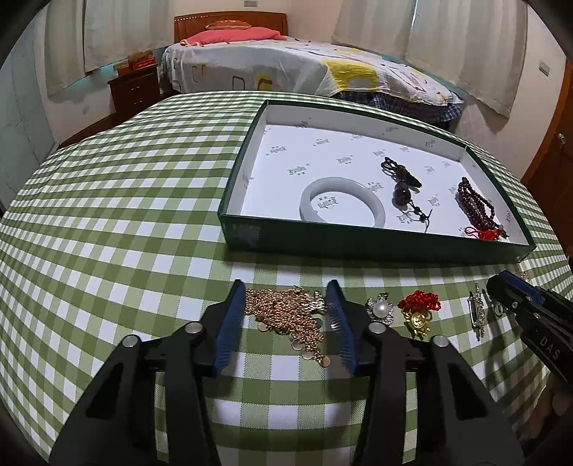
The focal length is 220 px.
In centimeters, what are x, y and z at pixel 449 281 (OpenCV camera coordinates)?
(13.1, 4.0, 13.9)

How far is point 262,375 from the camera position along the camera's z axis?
0.097 meters

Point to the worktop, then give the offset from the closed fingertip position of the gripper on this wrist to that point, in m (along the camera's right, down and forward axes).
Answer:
[107, 222], offset (-0.161, -0.042, 0.020)

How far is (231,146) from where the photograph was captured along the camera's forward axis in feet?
0.760

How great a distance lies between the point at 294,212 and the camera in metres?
0.171

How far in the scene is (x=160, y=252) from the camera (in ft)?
0.456

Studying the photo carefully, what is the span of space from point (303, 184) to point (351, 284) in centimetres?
9.8

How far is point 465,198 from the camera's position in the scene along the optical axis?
19.3 cm

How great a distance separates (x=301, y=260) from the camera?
0.145 meters

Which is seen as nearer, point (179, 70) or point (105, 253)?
point (105, 253)

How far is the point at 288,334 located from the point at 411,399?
8.9cm

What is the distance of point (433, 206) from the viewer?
0.193 m

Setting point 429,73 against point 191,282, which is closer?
point 191,282

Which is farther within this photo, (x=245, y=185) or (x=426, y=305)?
(x=245, y=185)

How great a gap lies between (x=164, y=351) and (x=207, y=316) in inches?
0.96

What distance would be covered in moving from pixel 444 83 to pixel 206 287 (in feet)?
6.043

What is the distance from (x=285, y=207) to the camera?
0.568ft

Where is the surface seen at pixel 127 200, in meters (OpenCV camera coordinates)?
(-0.153, -0.030, 0.170)
